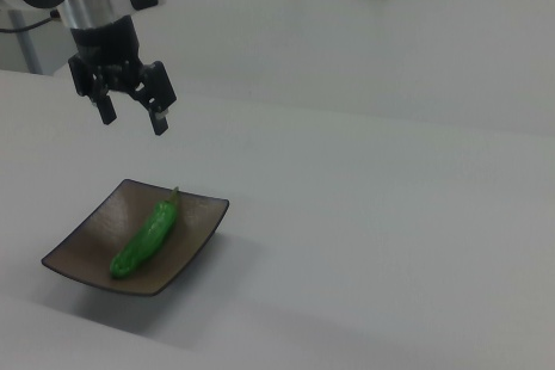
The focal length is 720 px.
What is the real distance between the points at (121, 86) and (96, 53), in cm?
6.0
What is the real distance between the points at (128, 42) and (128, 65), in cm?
3.0
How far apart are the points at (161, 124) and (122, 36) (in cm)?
12.9
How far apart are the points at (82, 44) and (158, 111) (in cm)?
12.6
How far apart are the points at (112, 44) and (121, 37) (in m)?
0.014
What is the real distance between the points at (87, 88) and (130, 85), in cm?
9.5
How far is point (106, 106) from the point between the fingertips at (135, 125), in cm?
5.0
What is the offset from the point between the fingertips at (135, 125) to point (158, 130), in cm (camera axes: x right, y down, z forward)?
3.7, 0.7, -3.4
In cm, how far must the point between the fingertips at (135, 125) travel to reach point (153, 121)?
5.5
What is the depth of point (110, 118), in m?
1.010
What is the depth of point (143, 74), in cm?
90.1
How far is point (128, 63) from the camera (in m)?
0.909
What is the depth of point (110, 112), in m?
1.008
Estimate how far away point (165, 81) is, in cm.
92.0
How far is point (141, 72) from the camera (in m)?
0.913
